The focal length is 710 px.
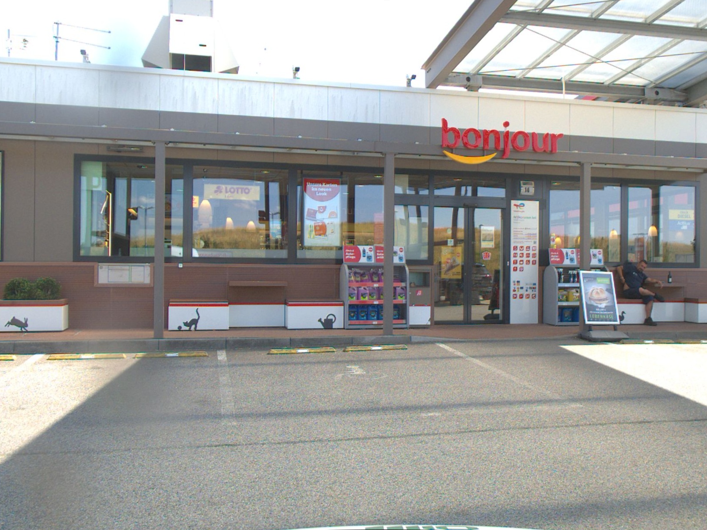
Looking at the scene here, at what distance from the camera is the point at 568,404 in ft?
23.6

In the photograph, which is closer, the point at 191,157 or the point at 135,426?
the point at 135,426

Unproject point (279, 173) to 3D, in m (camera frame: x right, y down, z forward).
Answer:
(-1.58, -1.89, 15.51)

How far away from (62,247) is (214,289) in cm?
260

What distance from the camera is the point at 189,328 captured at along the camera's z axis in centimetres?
1228

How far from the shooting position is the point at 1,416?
21.7 ft

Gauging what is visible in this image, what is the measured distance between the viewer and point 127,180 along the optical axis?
1661cm

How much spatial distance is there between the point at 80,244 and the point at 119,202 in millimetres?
4514

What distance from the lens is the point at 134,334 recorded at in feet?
38.6

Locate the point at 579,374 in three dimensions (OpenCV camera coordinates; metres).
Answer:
(2.84, 1.31, 8.88)

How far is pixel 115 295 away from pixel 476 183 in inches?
347

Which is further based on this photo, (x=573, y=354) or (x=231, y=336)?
(x=231, y=336)

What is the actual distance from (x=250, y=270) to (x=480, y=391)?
611 centimetres

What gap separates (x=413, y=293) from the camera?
43.1ft

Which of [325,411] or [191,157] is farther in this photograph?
[191,157]

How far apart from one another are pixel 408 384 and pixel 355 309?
4.56m

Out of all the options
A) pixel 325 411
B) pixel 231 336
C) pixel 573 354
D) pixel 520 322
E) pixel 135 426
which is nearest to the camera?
pixel 135 426

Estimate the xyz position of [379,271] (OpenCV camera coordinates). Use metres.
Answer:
(0.49, 0.11, 13.22)

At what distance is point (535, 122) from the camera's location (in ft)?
46.5

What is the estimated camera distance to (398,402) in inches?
290

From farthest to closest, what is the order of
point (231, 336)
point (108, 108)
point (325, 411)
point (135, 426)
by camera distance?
1. point (108, 108)
2. point (231, 336)
3. point (325, 411)
4. point (135, 426)

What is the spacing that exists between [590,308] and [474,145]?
3.42m

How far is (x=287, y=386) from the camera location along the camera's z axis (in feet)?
26.9
